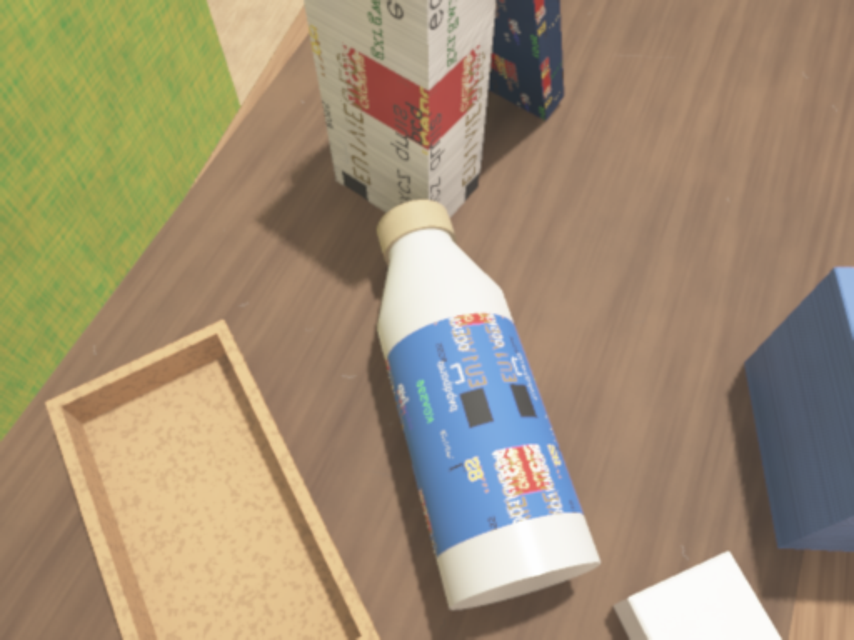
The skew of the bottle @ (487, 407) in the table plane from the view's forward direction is 14°.
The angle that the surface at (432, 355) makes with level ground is 25°.
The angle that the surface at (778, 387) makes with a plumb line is 0°.
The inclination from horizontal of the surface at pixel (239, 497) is 0°.
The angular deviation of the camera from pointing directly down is 28°.
